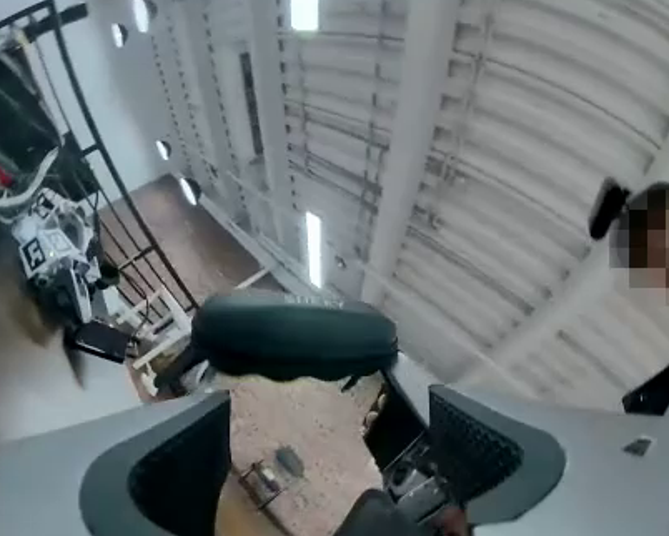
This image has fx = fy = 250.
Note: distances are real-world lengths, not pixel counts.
What distance separates the spot at pixel (318, 257) from the spot at pixel (293, 290)? 4.8 feet
From where this photo was taken, how far away is the spot at pixel (322, 400)? 10.5 feet
is the spot at pixel (305, 64) closer than 15 feet to the camera
Return a boolean. true
